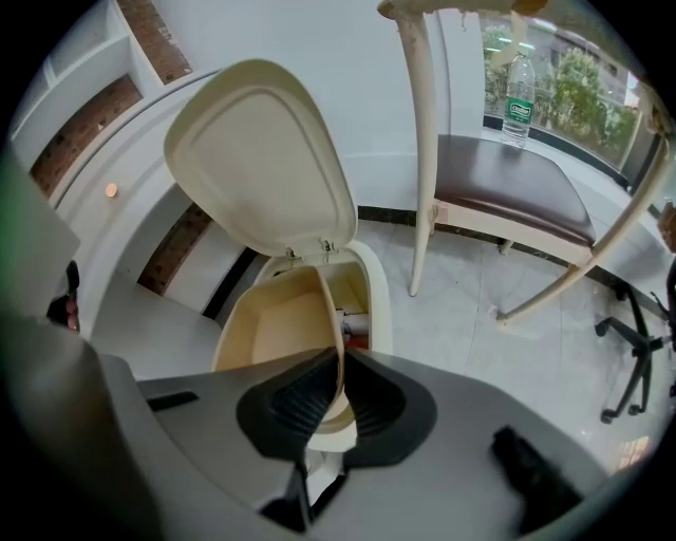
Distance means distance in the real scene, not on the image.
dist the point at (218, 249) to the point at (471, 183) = 1.07m
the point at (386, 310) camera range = 0.18m
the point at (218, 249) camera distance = 0.76m
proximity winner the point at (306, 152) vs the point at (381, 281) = The point at (306, 152)
